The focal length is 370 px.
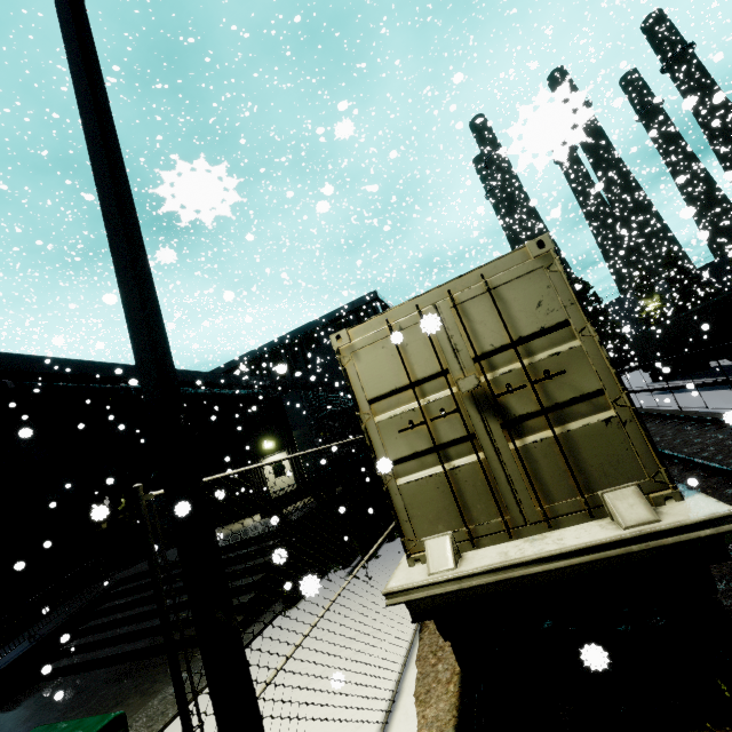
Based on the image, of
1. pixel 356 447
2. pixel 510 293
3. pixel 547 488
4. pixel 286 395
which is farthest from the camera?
pixel 356 447

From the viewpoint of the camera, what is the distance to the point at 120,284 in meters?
2.76

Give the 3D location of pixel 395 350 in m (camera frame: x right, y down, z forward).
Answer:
(0.33, -0.17, 4.10)

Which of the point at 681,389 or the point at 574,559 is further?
the point at 681,389

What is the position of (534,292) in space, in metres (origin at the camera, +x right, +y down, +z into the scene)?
(1.69, -0.74, 3.66)

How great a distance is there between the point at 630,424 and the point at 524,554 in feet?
4.91

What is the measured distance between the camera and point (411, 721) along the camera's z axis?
157 inches

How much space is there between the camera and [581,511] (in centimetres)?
336

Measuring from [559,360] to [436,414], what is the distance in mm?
1308

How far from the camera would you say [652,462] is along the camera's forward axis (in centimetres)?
321

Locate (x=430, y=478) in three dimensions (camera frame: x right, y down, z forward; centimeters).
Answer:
(68, 119, 386)

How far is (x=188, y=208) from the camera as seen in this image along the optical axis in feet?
2.33

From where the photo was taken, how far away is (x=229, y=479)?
19.0m

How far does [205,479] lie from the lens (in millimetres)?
2986

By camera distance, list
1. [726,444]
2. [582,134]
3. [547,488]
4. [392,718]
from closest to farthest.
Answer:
[582,134] → [547,488] → [392,718] → [726,444]

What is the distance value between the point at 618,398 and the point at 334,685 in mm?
4657

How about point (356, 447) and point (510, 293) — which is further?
point (356, 447)

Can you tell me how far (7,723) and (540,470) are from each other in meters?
11.9

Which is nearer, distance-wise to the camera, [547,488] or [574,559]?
[574,559]

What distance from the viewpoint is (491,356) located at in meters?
3.78

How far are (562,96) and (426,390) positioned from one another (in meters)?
3.33

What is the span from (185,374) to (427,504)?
21.4 metres

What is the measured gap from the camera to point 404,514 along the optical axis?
3.91 metres
